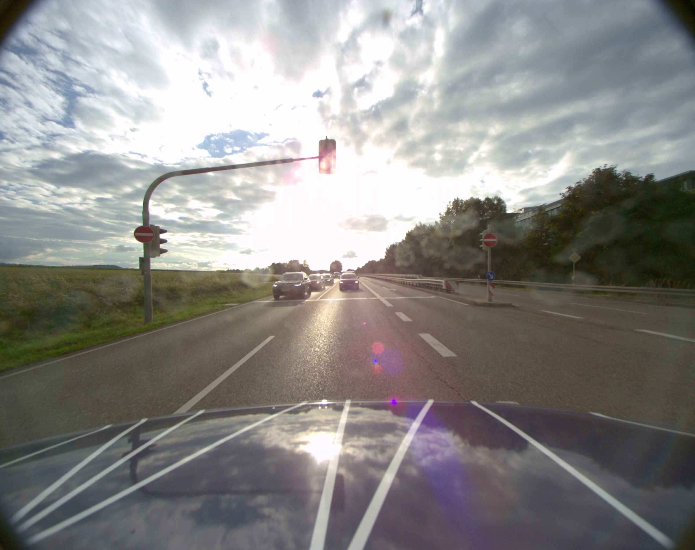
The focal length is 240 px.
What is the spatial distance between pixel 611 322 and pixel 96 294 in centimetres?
1926

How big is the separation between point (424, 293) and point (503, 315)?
8430 mm

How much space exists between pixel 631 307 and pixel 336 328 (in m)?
14.4

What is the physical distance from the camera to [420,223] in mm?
62628

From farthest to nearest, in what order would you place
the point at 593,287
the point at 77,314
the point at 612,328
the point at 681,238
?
the point at 593,287 → the point at 681,238 → the point at 77,314 → the point at 612,328

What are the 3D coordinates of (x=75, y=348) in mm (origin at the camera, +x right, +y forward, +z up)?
(-6740, 6022, -1735)

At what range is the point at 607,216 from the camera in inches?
615

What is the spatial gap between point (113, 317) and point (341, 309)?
31.0 feet

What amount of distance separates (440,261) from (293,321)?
43.4 m

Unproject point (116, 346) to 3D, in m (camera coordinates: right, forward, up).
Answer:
(-5.76, 6.04, -1.70)

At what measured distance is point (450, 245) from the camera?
37.0 metres

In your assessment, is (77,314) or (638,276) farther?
(638,276)

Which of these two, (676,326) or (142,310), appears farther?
(142,310)

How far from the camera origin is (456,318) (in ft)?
27.2

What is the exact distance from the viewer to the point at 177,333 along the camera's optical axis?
7217 millimetres

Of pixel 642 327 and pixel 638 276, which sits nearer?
pixel 642 327

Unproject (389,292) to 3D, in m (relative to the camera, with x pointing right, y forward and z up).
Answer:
(3.10, 18.79, -1.17)

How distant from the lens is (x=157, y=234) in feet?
28.3

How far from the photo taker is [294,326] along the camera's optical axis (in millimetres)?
7672

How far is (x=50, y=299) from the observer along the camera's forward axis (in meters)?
9.12

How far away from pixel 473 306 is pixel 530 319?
2465 mm

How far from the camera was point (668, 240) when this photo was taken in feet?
45.3

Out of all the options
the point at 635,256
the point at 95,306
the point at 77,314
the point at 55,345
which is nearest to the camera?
the point at 55,345
